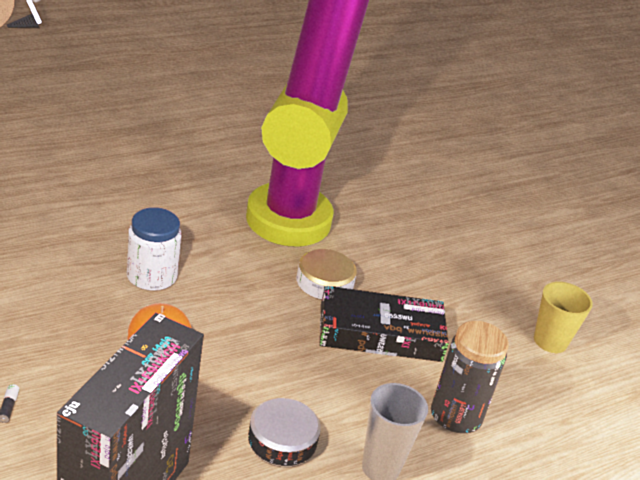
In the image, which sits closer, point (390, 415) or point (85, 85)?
point (390, 415)

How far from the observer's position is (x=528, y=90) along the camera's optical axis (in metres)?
2.100

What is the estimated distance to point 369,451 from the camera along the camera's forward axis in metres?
1.171

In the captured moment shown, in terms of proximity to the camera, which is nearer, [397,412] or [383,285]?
[397,412]

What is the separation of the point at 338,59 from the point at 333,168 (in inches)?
14.96

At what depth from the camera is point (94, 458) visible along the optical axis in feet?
3.097

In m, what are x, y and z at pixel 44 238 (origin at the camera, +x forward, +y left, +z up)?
(1.458, 0.401, 0.002)

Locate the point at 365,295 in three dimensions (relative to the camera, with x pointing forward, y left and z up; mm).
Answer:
(1410, -64, -78)

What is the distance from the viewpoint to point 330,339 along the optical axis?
4.455ft

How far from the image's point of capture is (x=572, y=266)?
5.292ft

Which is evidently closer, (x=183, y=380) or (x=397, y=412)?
(x=183, y=380)

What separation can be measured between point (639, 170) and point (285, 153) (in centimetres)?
79.6

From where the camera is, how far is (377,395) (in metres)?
1.164

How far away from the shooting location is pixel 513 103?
204.2cm

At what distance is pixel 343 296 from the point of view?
1401 millimetres

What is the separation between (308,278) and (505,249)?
1.219 ft

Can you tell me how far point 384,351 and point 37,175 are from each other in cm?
62.8

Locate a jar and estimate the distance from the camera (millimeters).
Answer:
(469, 376), 1213 millimeters
